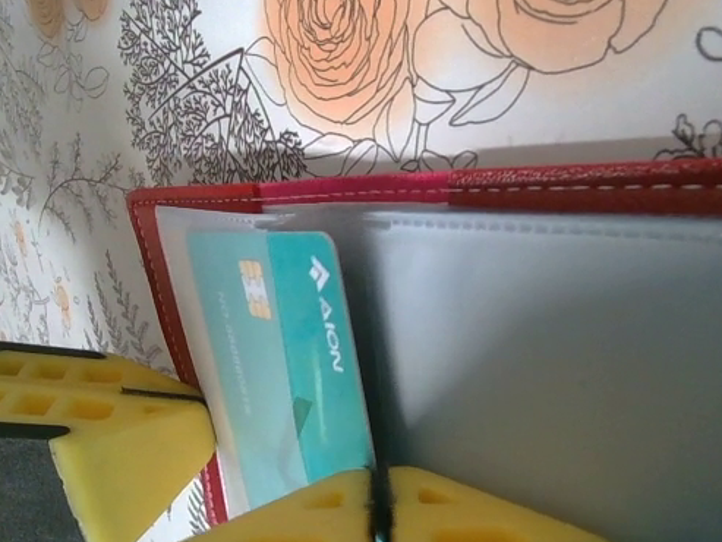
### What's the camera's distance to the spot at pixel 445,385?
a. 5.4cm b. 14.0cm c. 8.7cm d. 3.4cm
c

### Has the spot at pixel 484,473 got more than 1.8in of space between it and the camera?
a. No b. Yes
b

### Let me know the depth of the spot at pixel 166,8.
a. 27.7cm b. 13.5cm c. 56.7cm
b

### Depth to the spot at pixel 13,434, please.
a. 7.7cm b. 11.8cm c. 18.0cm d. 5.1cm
b

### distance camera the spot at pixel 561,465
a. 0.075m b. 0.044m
a

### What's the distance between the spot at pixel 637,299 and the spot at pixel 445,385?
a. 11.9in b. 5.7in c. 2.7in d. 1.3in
d

